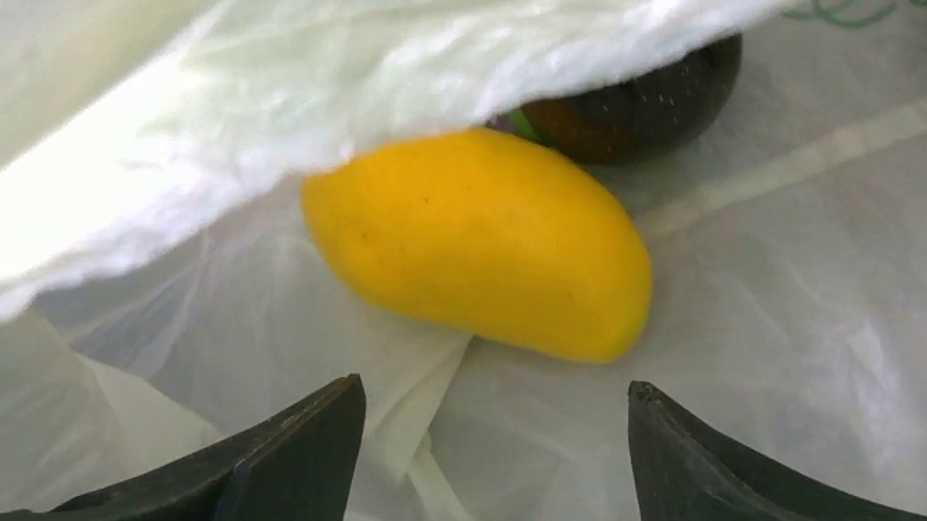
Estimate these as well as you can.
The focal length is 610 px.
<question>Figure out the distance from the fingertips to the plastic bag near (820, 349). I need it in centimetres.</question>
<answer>About 10.1 centimetres</answer>
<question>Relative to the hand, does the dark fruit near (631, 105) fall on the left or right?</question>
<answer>Right</answer>
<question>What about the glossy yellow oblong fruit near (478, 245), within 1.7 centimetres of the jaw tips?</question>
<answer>Nope</answer>
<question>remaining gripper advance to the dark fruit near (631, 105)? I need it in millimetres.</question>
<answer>About 80 millimetres</answer>
